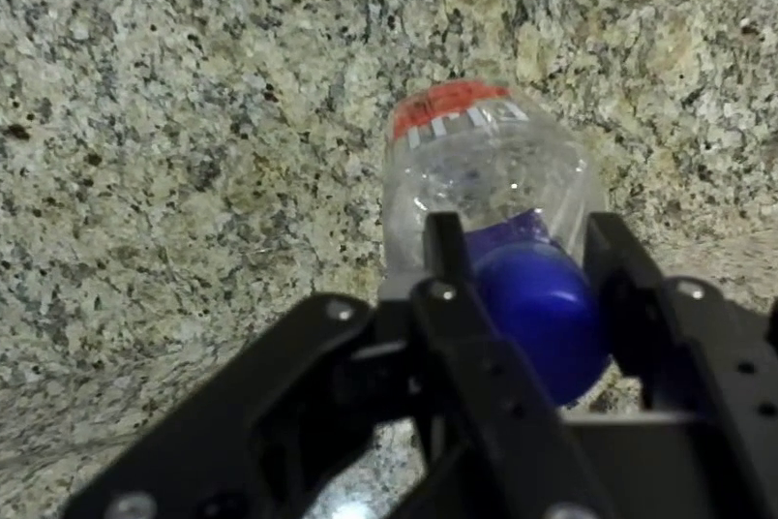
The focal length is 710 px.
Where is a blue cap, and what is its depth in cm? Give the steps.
Pixel: (533, 288)
Edges: (499, 248), (599, 376)
Span in the image = sqrt((599 - 499)**2 + (376 - 248)**2) = 162 px
Physical span ~ 3.4 cm
Distance = focal length * physical span / span in the image = 710 * 3.4 / 162 = 14.9 cm
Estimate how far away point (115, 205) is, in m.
0.408
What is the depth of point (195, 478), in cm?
8.5
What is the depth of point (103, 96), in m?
0.382
